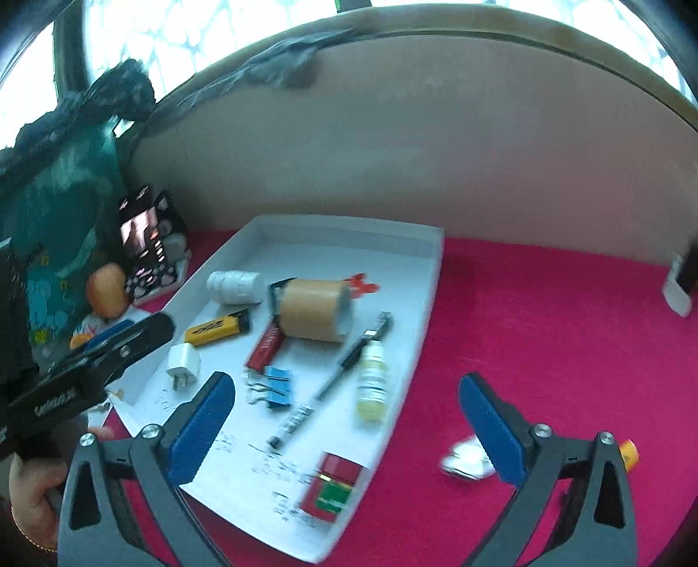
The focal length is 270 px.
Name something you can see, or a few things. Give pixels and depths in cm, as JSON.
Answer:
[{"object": "crumpled silver wrapper", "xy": [467, 462], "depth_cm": 13.1}, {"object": "white tray", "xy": [421, 279], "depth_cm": 27.0}, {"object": "little yellowish bottle", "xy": [373, 379], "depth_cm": 18.4}, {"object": "pen", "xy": [333, 377], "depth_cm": 20.3}, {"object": "blue binder clip", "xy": [274, 385], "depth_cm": 19.7}, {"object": "pink cloth", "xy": [545, 331], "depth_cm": 19.7}]

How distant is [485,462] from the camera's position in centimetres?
12.7

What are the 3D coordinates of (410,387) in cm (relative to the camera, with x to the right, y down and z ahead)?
(4.9, 7.2, 19.3)

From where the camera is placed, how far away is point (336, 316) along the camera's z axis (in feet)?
0.677

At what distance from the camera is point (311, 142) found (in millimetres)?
288

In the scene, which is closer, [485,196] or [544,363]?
[544,363]

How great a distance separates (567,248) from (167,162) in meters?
0.639

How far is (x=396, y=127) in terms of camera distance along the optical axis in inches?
9.79

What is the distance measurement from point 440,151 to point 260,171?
238 millimetres

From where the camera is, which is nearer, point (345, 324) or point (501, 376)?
point (501, 376)

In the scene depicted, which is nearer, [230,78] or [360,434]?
[360,434]

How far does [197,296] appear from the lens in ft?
0.942

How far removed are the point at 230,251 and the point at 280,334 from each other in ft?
0.518

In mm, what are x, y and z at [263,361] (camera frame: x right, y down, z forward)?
(-72, 58, 217)

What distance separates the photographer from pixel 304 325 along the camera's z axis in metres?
0.209

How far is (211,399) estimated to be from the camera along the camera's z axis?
83 mm

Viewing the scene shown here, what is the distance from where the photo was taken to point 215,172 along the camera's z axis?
35.1 cm

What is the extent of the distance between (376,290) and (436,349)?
0.089 metres
